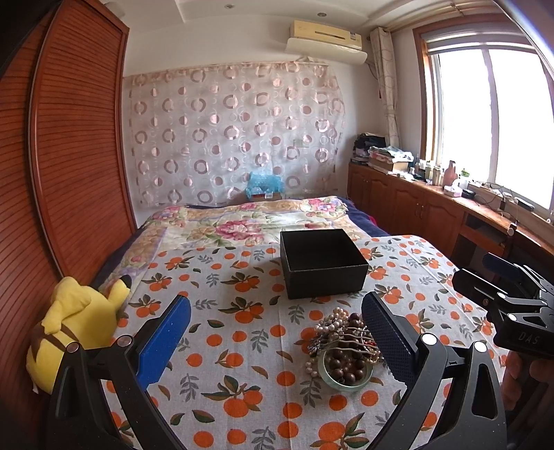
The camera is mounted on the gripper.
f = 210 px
[INFO] depth of the surface at (134,300) (centimetres): 30.2
[INFO] the surface at (125,288) range from camera (centimetres): 57.3
[INFO] the surface at (140,257) depth from viewpoint (centimetres): 81.7
[INFO] camera range to the surface at (402,198) (centimetres): 152.5
[INFO] the surface at (366,139) depth value (centimetres): 195.5
[INFO] the surface at (366,139) ↔ the surface at (140,257) distance (centimetres): 223.1
